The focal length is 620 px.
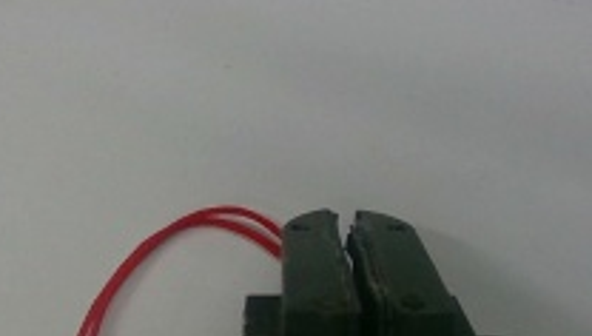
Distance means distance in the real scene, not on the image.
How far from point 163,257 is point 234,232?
0.58 inches

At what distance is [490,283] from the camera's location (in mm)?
110

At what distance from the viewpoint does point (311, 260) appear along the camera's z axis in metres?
0.085

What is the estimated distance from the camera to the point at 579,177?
0.117 metres

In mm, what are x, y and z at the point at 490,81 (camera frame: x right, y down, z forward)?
(40, -17, 128)

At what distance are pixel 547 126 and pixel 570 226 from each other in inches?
0.82

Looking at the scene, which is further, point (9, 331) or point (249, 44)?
point (249, 44)

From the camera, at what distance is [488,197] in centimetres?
11.7

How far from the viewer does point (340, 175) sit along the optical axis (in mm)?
122

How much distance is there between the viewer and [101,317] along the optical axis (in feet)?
0.377

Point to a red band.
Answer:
(115, 314)

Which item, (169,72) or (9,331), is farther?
(169,72)

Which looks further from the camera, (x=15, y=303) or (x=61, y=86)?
(x=61, y=86)

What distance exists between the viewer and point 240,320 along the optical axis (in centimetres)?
11.2

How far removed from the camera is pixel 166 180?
0.413 feet

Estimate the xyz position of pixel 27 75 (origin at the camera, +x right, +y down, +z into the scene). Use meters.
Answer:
(-0.060, -0.021, 0.140)

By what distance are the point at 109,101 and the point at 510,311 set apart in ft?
0.302
